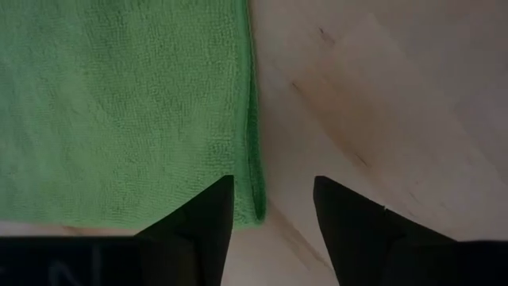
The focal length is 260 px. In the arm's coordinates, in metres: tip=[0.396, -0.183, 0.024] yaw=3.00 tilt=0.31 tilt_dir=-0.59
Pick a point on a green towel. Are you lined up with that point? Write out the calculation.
Green towel: at (129, 99)
Spot straight below the gripper: (288, 173)
Error right in the image ≈ -0.084 m
Error up in the image ≈ 0.037 m
Image right, in the arm's axes = (cos(yaw), sin(yaw)) = (cos(3.00), sin(3.00)) = (-0.990, 0.141)
Image up, in the arm's axes = (-sin(yaw), cos(yaw)) = (-0.141, -0.990)
Move = error right * image right + error up * image up = -0.084 * (-0.990, 0.141) + 0.037 * (-0.141, -0.990) = (0.078, -0.048) m
New position = tip + move = (0.396, -0.183) + (0.078, -0.048) = (0.474, -0.231) m
Distance to move = sqrt(0.078^2 + (-0.048)^2) = 0.092 m
Lined up (within 0.02 m)? 0.092 >= 0.02, so no
